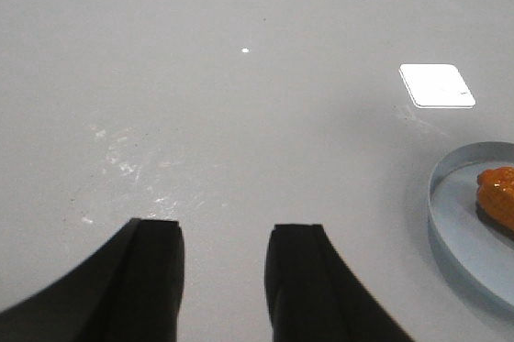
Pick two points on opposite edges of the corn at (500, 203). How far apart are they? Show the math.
Physical span ≈ 4.7 cm
Edge pixels: (500, 168), (500, 223)
Apparent span = 223 - 168 = 55 px
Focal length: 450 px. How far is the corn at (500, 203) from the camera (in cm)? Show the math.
Depth = focal length * physical span / apparent span = 450 * 4.7 / 55 = 38.5 cm
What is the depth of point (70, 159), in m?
0.431
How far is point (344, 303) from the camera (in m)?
0.085
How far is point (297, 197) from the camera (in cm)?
41.5
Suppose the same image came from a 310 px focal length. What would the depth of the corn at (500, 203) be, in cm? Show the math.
Depth = focal length * physical span / apparent span = 310 * 4.7 / 55 = 26.5 cm
